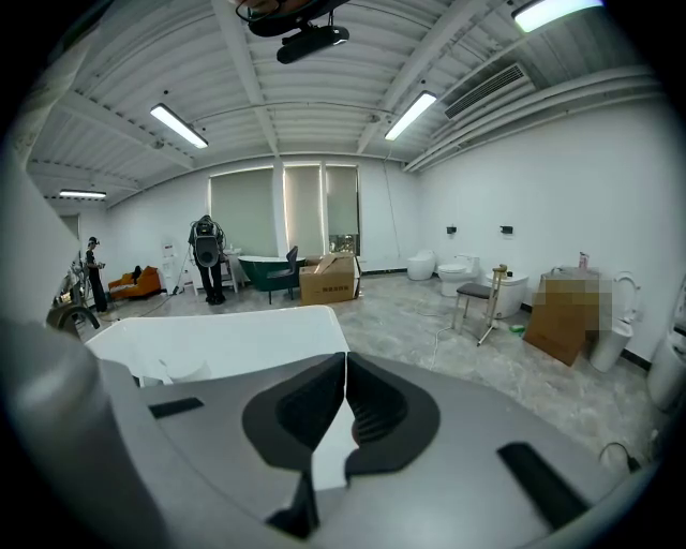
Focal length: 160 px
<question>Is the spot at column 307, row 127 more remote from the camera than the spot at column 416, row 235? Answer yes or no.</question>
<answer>No.</answer>
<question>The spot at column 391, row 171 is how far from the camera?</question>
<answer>About 3.58 m.</answer>
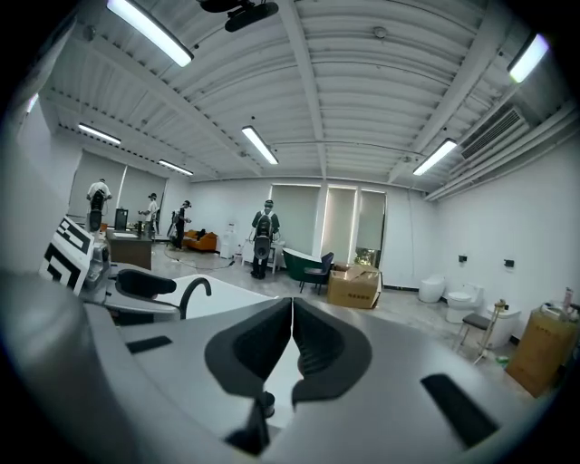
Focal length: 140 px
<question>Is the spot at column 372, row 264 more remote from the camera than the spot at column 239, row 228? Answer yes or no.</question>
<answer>No.</answer>
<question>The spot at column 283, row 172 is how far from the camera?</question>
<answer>About 3.95 m.</answer>
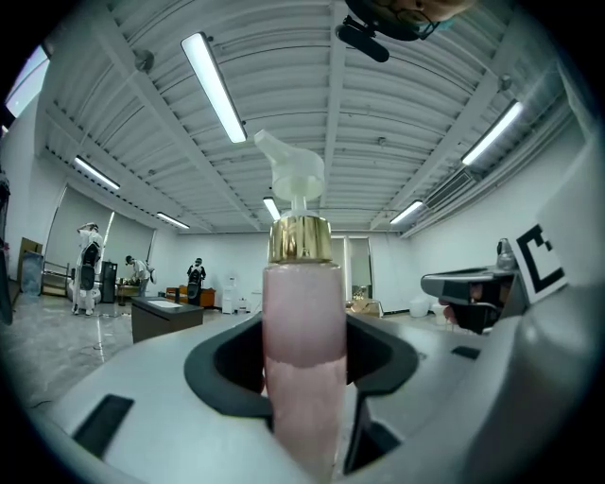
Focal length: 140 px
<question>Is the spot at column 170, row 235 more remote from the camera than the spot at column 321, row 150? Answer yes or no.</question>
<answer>Yes.</answer>
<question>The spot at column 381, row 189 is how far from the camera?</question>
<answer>About 2.77 m.</answer>
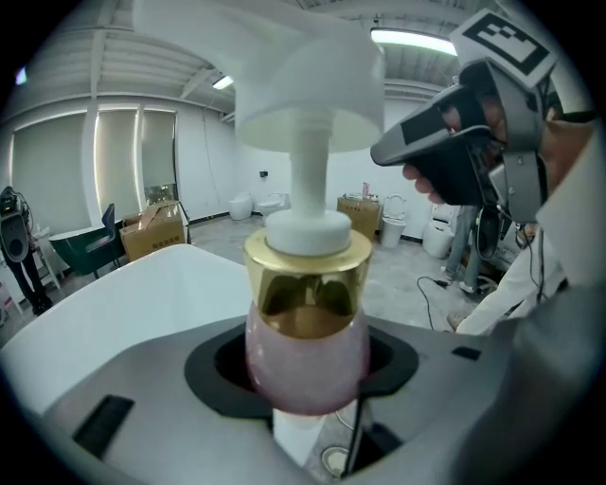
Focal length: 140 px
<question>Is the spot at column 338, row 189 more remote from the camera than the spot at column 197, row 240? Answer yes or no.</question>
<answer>Yes.</answer>
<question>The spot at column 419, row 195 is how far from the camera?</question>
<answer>About 2.02 m.</answer>
